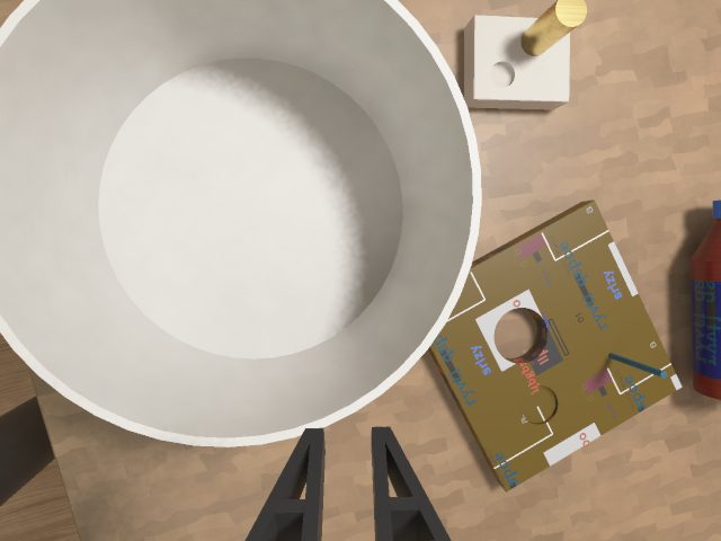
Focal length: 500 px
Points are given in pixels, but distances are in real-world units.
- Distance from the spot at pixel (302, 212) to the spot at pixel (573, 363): 0.23m
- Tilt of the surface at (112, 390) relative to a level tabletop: 89°
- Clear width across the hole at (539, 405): 0.03m
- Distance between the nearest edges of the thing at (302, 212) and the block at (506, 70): 0.06m
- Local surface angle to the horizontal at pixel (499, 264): 0°
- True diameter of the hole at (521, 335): 0.04m
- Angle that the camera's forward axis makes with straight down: 7°
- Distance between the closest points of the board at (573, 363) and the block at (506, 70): 0.07m
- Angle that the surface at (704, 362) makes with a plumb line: 0°
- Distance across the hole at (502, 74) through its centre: 0.02m
